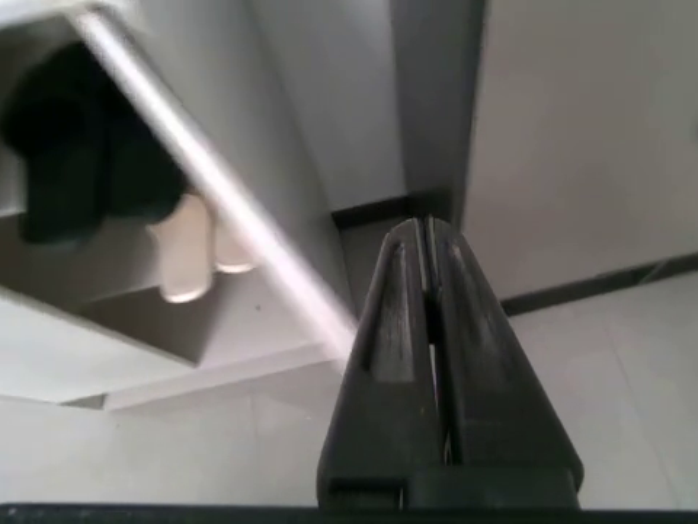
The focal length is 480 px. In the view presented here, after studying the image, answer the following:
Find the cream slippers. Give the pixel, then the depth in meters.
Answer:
(197, 249), 0.685 meters

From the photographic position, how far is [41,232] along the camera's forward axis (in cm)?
45.1

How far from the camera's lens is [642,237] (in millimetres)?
650

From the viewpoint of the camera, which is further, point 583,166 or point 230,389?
point 230,389

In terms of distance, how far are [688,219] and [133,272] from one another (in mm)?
779

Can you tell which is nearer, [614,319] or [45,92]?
[45,92]

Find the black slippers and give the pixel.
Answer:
[73, 139]

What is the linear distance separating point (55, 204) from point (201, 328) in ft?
1.602

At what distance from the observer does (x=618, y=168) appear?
449mm

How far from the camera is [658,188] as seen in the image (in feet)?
1.680

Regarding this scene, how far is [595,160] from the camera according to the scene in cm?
42.8

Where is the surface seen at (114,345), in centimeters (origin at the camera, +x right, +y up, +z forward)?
(-32.2, -11.5, 68.5)

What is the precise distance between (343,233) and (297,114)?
389 millimetres

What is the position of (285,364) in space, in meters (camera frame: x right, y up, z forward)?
(-0.131, -0.213, 1.010)

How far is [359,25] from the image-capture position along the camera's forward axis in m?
0.596

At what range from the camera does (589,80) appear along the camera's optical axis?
326 mm

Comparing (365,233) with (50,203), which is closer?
(50,203)

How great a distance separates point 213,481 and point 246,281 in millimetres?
415

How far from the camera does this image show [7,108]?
48.4 centimetres
